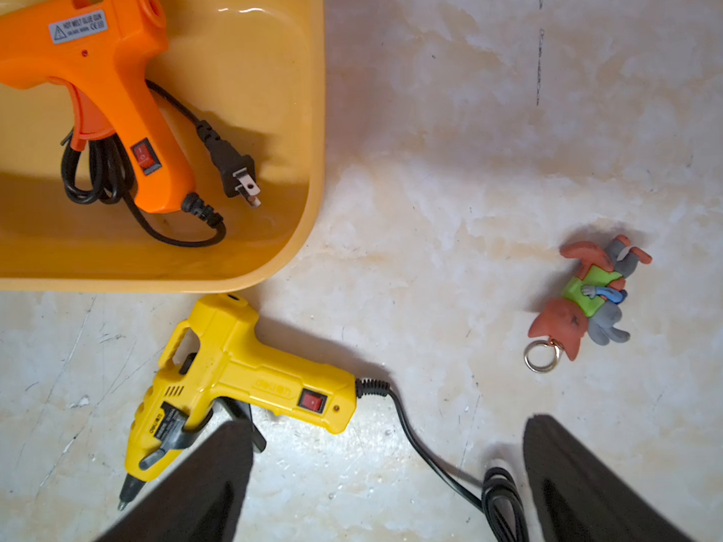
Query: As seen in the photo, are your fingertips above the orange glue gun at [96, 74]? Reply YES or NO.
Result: NO.
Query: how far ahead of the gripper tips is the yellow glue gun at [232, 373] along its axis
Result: Looks like 9 cm.
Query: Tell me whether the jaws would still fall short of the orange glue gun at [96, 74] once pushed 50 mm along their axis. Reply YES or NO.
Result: YES
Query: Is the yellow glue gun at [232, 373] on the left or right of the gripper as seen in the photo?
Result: Confirmed: left.
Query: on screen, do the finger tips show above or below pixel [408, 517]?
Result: The finger tips appear above pixel [408, 517] in the photo.
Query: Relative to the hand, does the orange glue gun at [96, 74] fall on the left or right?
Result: Going by the photo, left.
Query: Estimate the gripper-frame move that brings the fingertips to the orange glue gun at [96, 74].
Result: In the gripper frame, the offset from the fingertips to the orange glue gun at [96, 74] is 15 cm to the left, 9 cm up and 13 cm forward.
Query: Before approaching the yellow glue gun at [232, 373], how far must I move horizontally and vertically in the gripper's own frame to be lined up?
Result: You'd move 9 cm to the left and 6 cm down.
